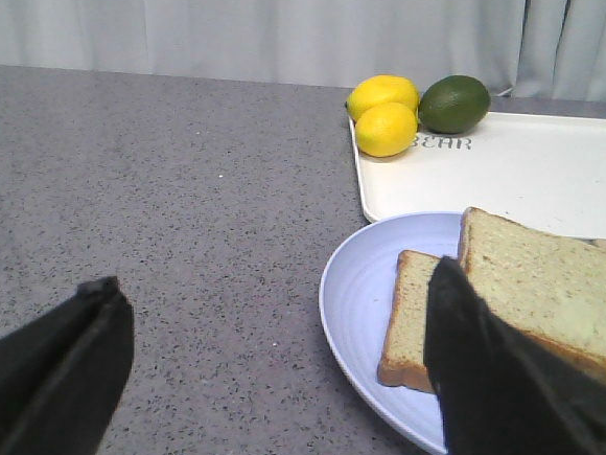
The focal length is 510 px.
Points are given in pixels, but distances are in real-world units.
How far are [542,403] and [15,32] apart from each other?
0.82 meters

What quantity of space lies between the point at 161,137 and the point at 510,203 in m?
0.38

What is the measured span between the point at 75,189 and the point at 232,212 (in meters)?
0.15

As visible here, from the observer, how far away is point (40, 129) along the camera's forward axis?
22.68 inches

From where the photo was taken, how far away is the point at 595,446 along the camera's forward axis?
6.7 centimetres

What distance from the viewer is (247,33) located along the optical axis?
0.70 m

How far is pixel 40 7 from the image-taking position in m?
0.68

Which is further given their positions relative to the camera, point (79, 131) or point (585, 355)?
point (79, 131)

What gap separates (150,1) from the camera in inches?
26.27

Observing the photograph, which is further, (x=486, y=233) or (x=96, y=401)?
(x=486, y=233)

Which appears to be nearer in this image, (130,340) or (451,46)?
(130,340)

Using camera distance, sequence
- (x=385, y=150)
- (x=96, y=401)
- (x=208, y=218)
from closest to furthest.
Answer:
1. (x=96, y=401)
2. (x=208, y=218)
3. (x=385, y=150)

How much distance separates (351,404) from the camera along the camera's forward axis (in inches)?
12.24

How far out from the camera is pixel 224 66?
72.6 cm

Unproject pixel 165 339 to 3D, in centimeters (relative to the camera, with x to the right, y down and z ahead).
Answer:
(-9.0, 7.3, 34.0)

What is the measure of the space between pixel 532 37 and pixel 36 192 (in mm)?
639

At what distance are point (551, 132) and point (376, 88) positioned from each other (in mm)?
234

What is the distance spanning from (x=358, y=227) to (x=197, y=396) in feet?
0.70

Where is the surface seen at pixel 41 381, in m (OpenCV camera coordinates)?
(-0.038, 0.022, 0.075)

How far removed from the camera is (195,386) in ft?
1.02

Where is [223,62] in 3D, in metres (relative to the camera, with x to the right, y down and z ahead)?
(-0.114, -0.236, 0.722)

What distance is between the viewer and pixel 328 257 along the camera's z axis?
0.42 meters

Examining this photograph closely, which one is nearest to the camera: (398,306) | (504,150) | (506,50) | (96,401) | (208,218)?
(96,401)
